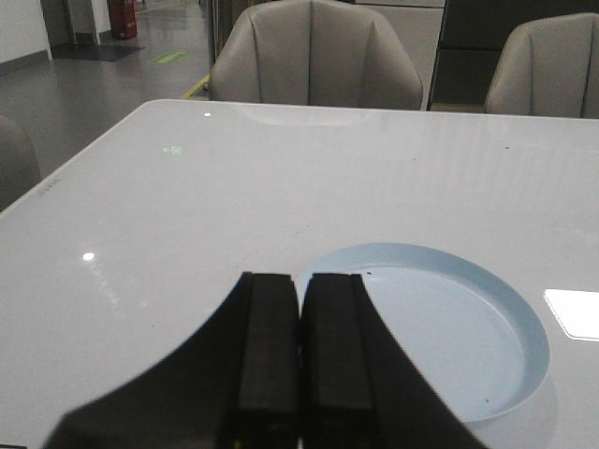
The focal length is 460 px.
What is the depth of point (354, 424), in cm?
7.1
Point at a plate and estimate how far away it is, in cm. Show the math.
Pixel: (449, 328)
Opposite edges: (349, 247), (535, 391)
Size in pixels = sqrt((535 - 349)^2 + (391 - 247)^2) = 235 px
Real size: about 19.0 cm
Distance = focal length * real size / size in pixels = 460 * 19.0 / 235 = 37.2 cm
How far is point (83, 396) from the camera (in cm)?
29.1
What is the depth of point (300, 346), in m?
0.096
